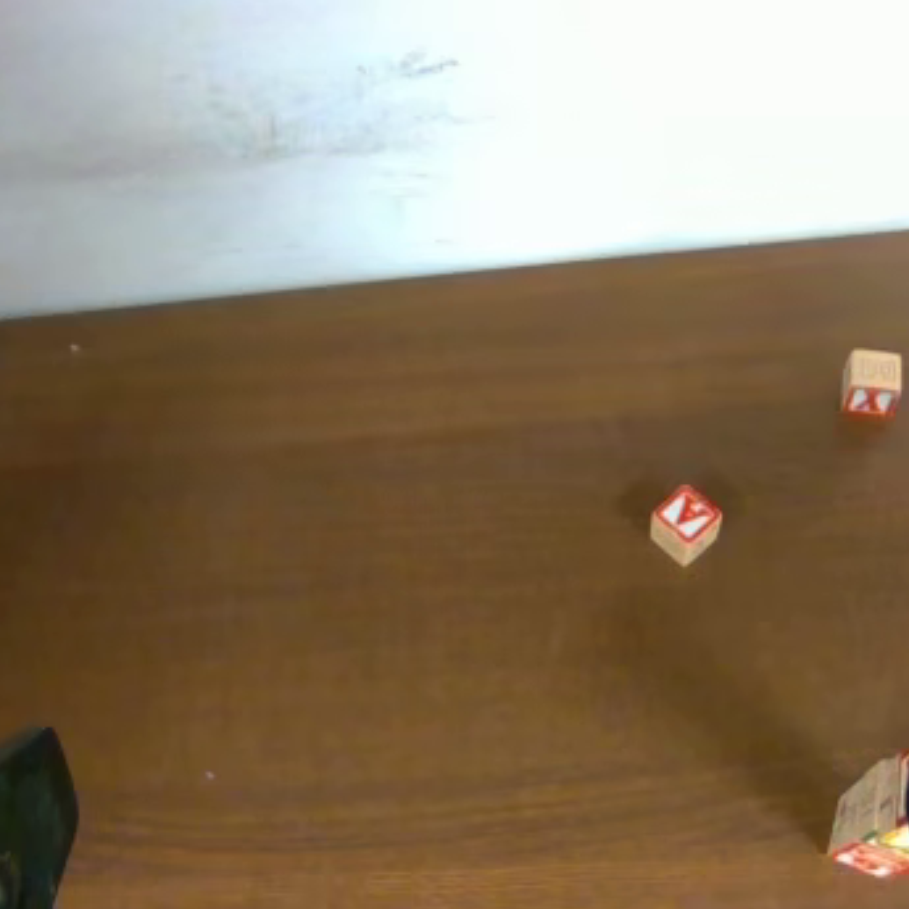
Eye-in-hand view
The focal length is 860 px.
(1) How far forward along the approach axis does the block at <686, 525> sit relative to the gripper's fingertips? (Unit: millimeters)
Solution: 366 mm
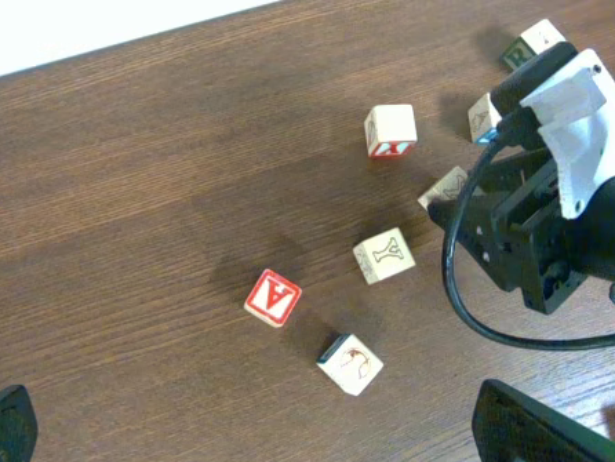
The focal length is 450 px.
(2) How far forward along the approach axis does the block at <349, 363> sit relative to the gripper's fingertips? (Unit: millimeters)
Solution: 169 mm
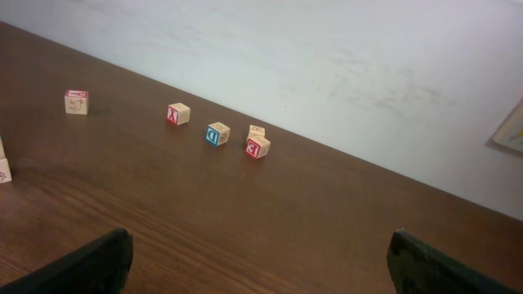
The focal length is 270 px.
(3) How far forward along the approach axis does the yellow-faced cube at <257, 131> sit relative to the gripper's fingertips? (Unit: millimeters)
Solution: 406 mm
